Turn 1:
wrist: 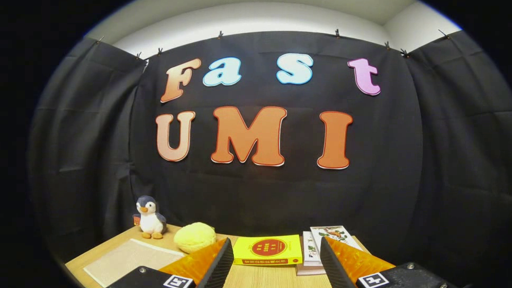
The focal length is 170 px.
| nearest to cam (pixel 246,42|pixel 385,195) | Pixel 385,195. |
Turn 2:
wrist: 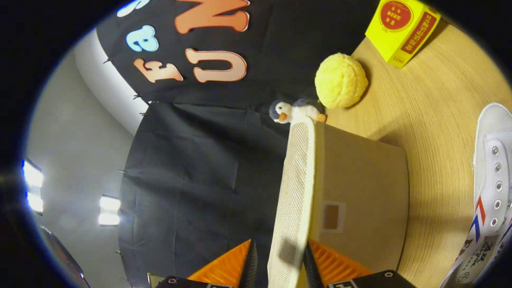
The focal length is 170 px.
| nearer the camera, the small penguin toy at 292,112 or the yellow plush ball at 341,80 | The yellow plush ball. |
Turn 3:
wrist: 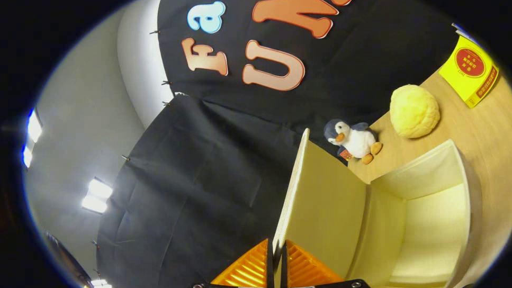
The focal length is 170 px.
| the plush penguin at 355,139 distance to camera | 56.3 centimetres. |
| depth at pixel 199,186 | 93.4 centimetres. |
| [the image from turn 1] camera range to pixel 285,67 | 86.4 centimetres. |
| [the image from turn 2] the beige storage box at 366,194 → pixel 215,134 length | 113.0 centimetres. |
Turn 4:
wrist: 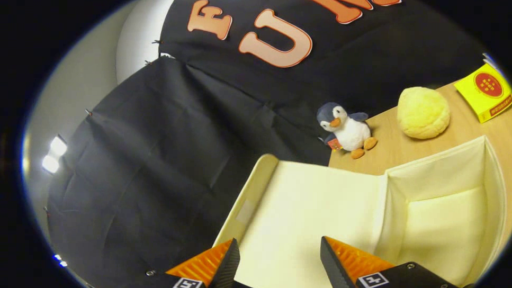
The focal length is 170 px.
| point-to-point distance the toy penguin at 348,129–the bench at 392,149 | 16.9 centimetres. |
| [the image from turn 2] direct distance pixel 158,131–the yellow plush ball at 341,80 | 129.3 centimetres. |
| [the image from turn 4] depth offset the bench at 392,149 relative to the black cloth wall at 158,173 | -30.0 centimetres. |
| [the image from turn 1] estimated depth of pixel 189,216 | 89.2 centimetres. |
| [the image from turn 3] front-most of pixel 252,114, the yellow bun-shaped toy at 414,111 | The yellow bun-shaped toy at 414,111. |
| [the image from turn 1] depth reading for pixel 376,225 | 65.8 centimetres. |
